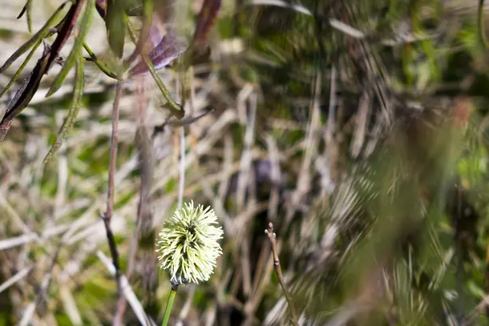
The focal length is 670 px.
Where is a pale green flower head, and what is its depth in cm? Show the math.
Pixel: (189, 244)
Edge pixels: (181, 284), (198, 205)
Size in pixels = sqrt((198 - 181)^2 + (284 - 205)^2) = 81 px
True size: about 1.7 cm
Distance = focal length * true size / size in pixels = 670 * 1.7 / 81 = 14.1 cm
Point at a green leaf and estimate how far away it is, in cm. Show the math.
Pixel: (71, 110)
Edge pixels: (46, 163), (82, 58)
Size in pixels = sqrt((82 - 46)^2 + (163 - 58)^2) = 111 px
True size: about 2.2 cm
Distance = focal length * true size / size in pixels = 670 * 2.2 / 111 = 13.3 cm
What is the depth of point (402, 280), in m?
0.18
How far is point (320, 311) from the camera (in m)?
0.18
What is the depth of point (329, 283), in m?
0.18
